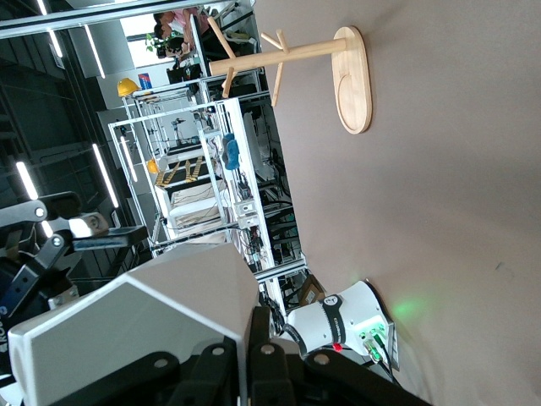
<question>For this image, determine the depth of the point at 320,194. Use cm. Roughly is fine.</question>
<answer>118 centimeters</answer>
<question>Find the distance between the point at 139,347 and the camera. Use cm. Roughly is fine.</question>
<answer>17 centimeters</answer>
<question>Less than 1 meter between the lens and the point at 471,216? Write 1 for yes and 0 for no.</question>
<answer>1</answer>
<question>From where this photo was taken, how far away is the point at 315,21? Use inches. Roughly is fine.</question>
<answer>33 inches</answer>
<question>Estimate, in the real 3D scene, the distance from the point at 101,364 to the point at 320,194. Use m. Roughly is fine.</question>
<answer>1.06 meters</answer>
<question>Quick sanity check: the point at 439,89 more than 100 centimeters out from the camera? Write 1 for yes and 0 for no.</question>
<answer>0</answer>
